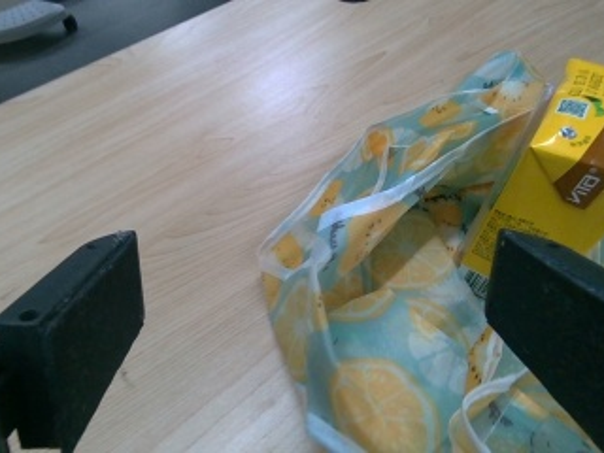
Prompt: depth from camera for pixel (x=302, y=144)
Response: 0.306 meters.

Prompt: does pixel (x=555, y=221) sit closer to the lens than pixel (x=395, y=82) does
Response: Yes.

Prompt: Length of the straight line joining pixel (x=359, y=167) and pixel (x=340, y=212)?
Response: 0.061 meters.

